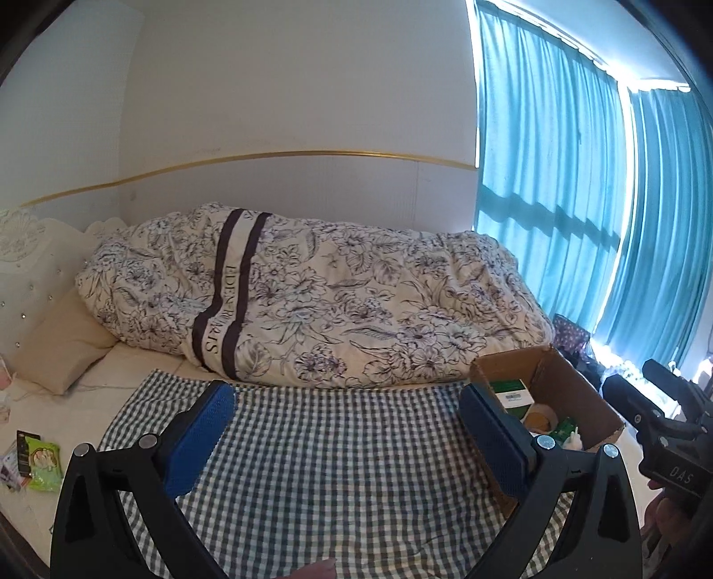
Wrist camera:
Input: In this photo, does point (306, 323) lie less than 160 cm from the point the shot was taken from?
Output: Yes.
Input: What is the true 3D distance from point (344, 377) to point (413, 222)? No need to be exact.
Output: 96 cm.
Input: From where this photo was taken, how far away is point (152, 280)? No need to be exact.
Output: 71 cm.
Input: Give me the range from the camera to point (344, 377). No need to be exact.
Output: 60 cm.
